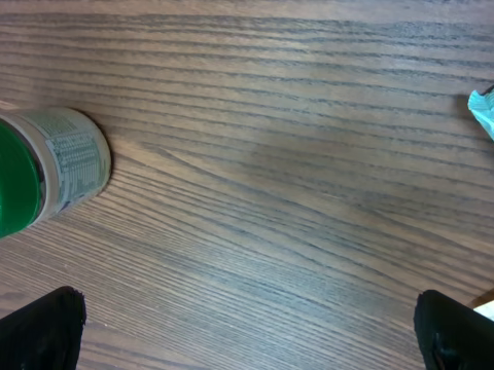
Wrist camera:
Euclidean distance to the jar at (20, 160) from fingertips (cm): 14.2
